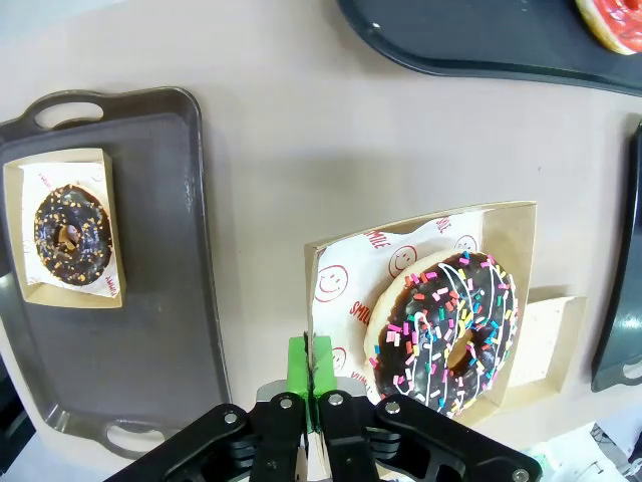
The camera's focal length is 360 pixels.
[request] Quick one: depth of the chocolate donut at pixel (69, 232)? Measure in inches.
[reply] 10.8 inches
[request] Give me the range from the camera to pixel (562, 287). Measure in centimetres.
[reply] 36.6 centimetres
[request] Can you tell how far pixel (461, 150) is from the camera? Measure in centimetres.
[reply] 31.8 centimetres
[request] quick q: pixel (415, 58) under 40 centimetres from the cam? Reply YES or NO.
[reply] YES
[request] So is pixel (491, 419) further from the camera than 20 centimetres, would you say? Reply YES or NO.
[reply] YES
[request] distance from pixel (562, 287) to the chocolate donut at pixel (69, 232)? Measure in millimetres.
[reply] 528 millimetres
